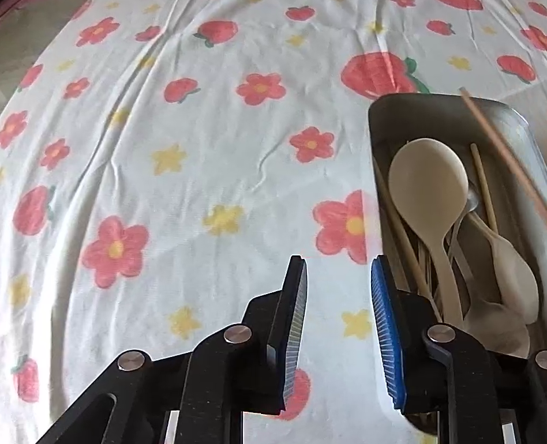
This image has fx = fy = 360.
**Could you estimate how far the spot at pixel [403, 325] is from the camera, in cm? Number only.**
8.4

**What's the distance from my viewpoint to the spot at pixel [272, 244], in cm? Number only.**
23.3

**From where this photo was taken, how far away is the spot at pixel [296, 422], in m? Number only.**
0.180

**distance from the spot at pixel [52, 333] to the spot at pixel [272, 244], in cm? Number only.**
17.7

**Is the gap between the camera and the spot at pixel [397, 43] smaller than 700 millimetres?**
Yep.

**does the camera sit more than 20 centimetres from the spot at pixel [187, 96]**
Yep.

